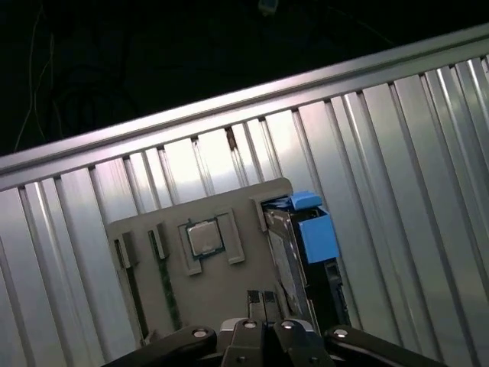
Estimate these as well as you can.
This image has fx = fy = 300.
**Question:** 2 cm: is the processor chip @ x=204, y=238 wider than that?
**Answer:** Yes.

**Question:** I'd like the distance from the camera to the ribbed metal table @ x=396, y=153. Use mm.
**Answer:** 352 mm.

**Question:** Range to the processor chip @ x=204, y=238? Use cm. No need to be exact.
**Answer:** 32 cm.

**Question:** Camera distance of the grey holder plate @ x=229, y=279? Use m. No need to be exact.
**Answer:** 0.33 m.

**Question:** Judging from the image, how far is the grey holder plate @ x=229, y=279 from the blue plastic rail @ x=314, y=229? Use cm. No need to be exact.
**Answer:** 18 cm.

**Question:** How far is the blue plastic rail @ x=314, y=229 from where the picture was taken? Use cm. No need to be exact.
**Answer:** 18 cm.

